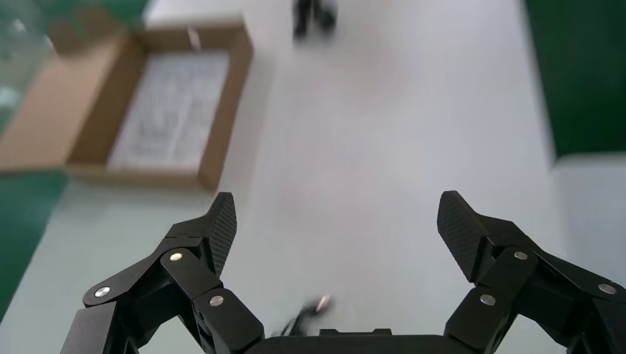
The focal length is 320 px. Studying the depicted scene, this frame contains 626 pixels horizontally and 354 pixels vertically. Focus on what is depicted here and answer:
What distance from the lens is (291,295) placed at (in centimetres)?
34.4

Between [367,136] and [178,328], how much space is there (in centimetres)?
31.3

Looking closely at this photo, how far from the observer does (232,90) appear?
44.2 cm

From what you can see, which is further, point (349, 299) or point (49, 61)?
point (49, 61)

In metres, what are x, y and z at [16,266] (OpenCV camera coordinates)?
(-0.395, 0.114, 0.424)

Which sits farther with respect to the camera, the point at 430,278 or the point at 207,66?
the point at 207,66

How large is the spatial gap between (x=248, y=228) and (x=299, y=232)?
0.063 m

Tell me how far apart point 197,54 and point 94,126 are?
0.616 ft

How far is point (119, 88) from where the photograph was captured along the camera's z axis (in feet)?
1.603

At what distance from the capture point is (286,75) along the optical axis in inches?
18.18

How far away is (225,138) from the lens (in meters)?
0.430

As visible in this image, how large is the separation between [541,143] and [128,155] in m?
0.537

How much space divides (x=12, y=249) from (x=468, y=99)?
637 mm

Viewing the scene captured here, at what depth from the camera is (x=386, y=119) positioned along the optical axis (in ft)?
1.340

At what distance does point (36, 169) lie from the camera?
44.1 centimetres

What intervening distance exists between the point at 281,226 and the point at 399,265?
0.138 metres

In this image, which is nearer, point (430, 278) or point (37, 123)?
point (430, 278)

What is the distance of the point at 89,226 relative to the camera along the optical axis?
42.5cm

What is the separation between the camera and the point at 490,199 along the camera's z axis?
0.347 m

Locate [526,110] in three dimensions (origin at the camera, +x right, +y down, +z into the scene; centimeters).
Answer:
(25.4, -8.4, 37.9)

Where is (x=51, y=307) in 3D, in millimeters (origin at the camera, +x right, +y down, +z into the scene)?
(-321, 155, 389)
